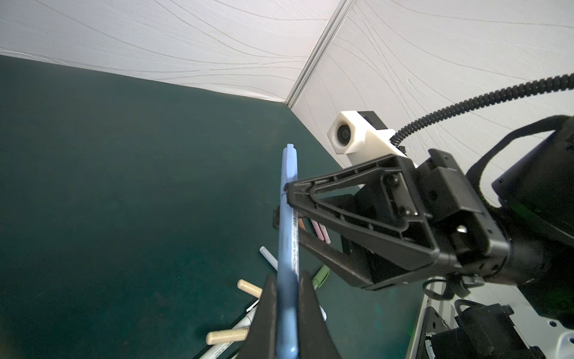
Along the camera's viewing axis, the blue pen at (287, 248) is 3.9in out.
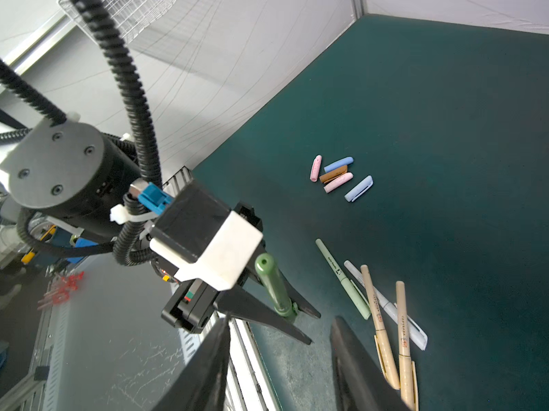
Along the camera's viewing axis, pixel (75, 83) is 20.7in out.
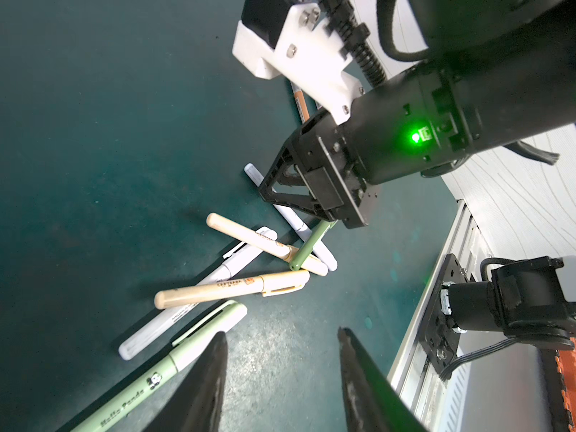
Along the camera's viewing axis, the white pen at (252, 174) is 9.3in out.
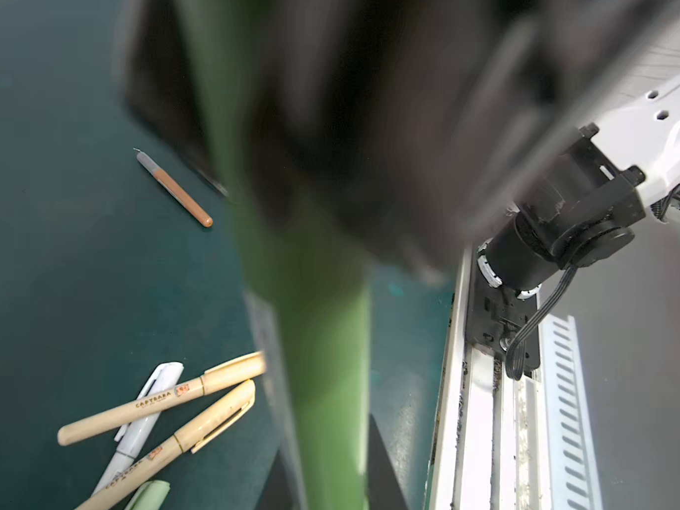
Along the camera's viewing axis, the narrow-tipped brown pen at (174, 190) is 12.7in out.
